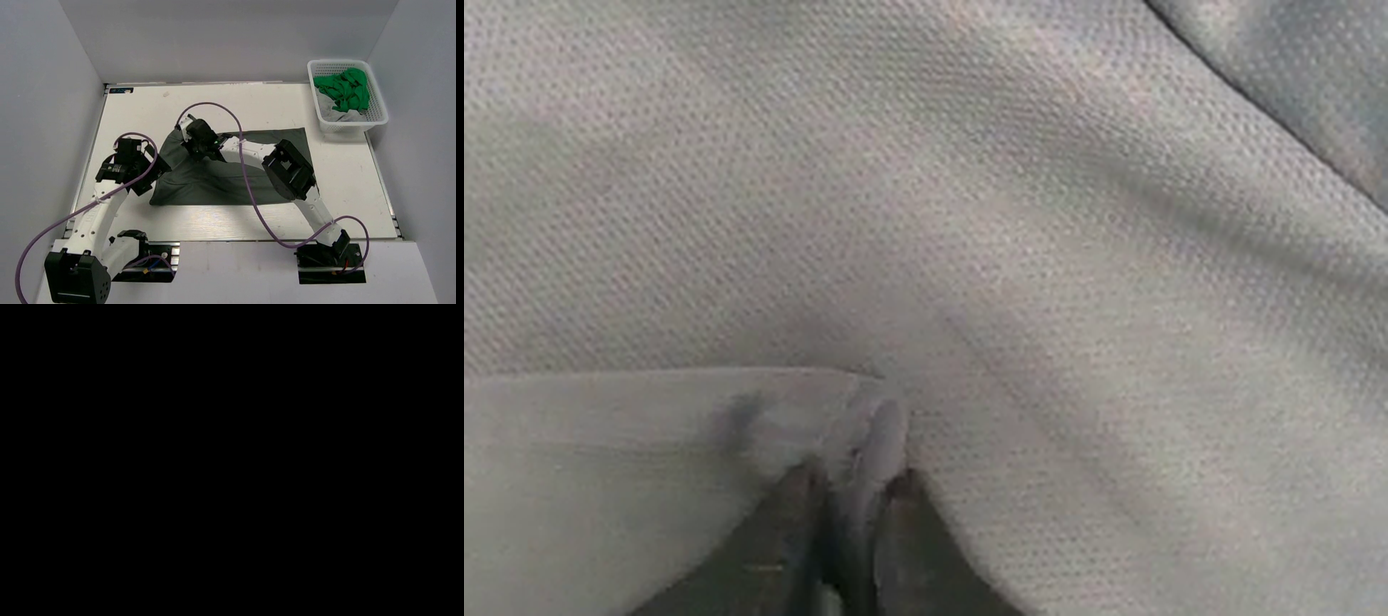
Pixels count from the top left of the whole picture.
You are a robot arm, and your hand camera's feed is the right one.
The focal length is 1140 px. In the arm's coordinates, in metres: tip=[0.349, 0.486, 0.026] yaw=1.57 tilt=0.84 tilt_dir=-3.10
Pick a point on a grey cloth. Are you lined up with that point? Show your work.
Grey cloth: pixel (843, 418)
Where the gripper would land if lowered vertically: (850, 496)
Error right in the image ≈ -0.001 m
Error up in the image ≈ 0.011 m
Image right, in the arm's axes = (cos(yaw), sin(yaw)) = (cos(1.57), sin(1.57)) = (0.001, 1.000)
Image up, in the arm's axes = (-sin(yaw), cos(yaw)) = (-1.000, 0.001)
Move = error right · image right + error up · image up = -0.001 · (0.001, 1.000) + 0.011 · (-1.000, 0.001) = (-0.011, -0.001) m
New position = tip + move = (0.349, 0.486) + (-0.011, -0.001) = (0.338, 0.485) m
Length of the move = √((-0.011)² + (-0.001)²) = 0.011 m
Lined up (within 0.02 m)? 0.011 < 0.02, so yes
